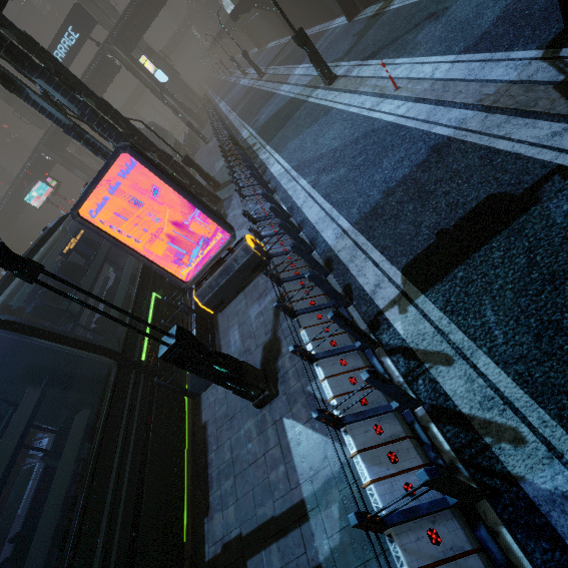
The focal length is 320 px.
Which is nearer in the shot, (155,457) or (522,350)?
(522,350)

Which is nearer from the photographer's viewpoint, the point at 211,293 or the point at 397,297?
the point at 397,297

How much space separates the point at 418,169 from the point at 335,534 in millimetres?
7100

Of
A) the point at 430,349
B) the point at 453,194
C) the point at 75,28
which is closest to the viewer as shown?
the point at 430,349

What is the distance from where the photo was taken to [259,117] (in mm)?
21222

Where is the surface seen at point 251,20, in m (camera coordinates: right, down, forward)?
(-3.74, -30.33, 37.22)

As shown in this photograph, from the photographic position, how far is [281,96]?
20.1 m

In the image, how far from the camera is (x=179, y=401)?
865 centimetres

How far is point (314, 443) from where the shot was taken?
5.39m

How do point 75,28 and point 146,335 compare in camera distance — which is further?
point 75,28

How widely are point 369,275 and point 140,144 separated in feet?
38.1

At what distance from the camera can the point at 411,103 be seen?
9.13 meters

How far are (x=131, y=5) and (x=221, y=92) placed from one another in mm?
16405

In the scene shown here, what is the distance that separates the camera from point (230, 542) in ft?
17.9

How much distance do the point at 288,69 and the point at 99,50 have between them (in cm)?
2298

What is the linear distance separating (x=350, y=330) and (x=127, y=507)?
5.10 m

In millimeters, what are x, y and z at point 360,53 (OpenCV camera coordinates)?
(3320, -10095, 14268)

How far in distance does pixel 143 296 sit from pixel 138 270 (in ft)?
7.77

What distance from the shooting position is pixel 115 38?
106 ft

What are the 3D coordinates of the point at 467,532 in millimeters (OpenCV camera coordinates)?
(1863, 2534, 3283)

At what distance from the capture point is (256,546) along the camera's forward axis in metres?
5.08

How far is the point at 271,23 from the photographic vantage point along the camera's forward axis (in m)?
32.9

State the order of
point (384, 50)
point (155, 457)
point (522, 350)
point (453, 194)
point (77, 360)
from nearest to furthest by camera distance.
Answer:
point (522, 350), point (453, 194), point (155, 457), point (77, 360), point (384, 50)
